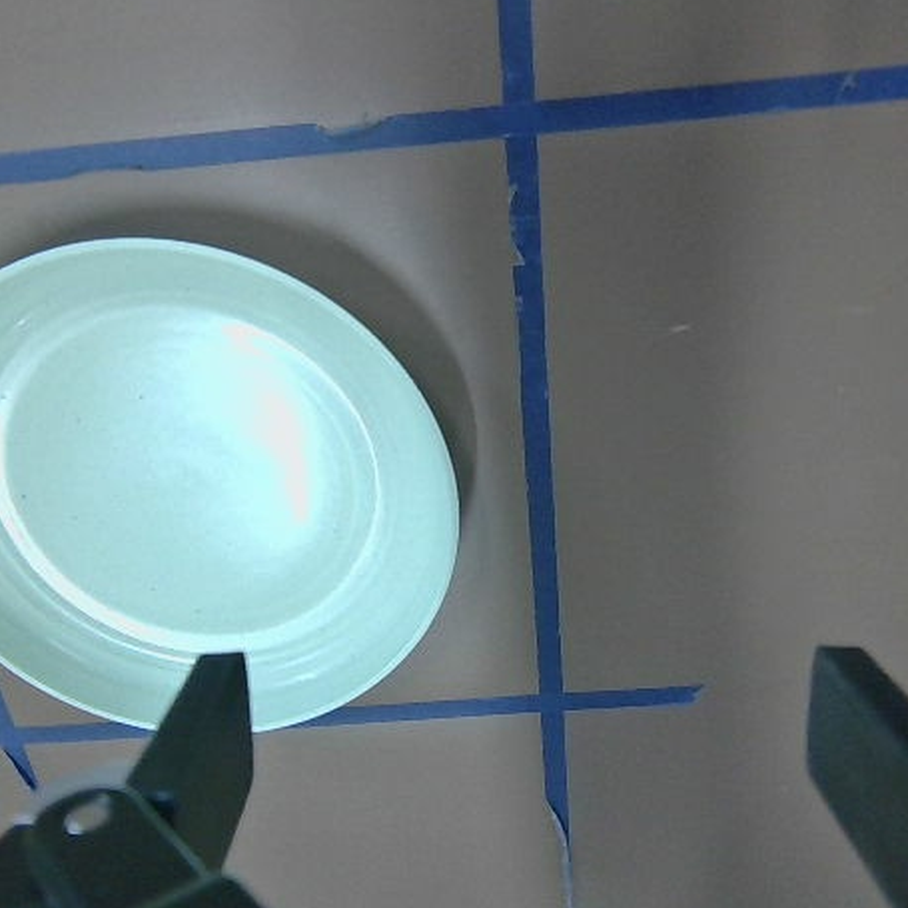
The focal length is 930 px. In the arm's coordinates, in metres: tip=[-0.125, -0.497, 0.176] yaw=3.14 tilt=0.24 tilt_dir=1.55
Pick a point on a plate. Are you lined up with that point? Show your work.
Plate: pixel (158, 457)
Spot straight below the gripper: (504, 334)
Gap right in the picture ≈ -0.125 m
Gap up in the picture ≈ -0.042 m
Picture right, in the arm's axes = (cos(yaw), sin(yaw)) = (cos(3.14), sin(3.14)) = (-1.000, 0.002)
Picture up, in the arm's axes = (-sin(yaw), cos(yaw)) = (-0.002, -1.000)
Move = gap right * picture right + gap up * picture up = -0.125 * (-1.000, 0.002) + (-0.042) * (-0.002, -1.000) = (0.125, 0.042) m
Goal = tip + move = (-0.125, -0.497) + (0.125, 0.042) = (0.000, -0.455) m
Length of the move = sqrt(0.125^2 + 0.042^2) = 0.132 m
Lined up (within 0.02 m)? 0.132 >= 0.02, so no
